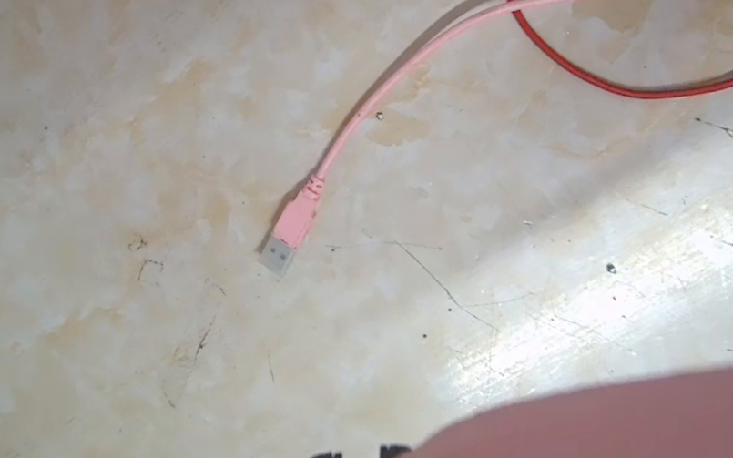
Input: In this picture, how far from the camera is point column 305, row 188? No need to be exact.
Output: 0.30 meters
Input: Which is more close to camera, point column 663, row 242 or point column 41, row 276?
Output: Point column 663, row 242
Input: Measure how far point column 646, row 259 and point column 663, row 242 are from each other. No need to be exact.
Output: 0.01 meters
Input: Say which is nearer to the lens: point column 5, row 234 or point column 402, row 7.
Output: Point column 402, row 7
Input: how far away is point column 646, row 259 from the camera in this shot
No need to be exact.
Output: 0.29 meters
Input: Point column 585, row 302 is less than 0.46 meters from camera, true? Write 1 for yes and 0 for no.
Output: 1
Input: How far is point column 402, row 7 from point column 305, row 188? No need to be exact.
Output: 0.09 meters
